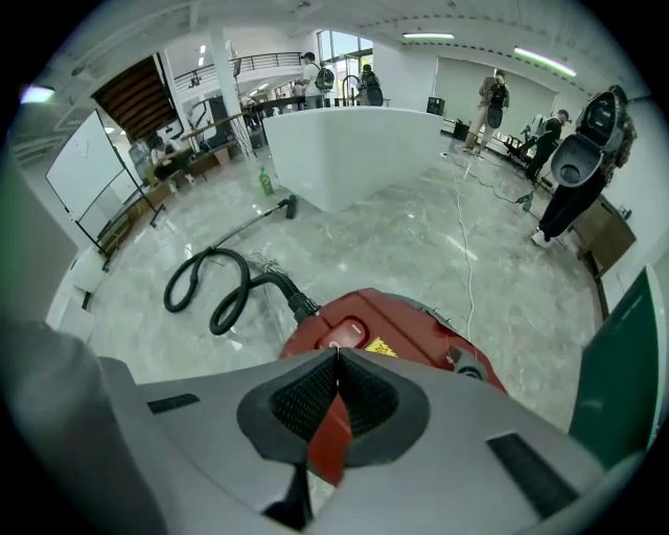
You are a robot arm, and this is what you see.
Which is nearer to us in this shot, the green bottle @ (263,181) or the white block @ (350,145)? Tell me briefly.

The white block.

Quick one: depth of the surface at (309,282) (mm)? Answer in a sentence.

The depth is 710mm.

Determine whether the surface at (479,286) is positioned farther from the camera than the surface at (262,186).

no

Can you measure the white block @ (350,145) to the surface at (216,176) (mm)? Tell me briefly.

Just about 2454mm.

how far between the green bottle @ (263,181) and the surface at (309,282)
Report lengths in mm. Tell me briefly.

Roughly 1010mm in a straight line.

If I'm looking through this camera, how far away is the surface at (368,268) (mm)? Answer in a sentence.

It's about 740mm away.

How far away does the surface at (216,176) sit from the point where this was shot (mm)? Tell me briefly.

Somewhere near 1909mm.

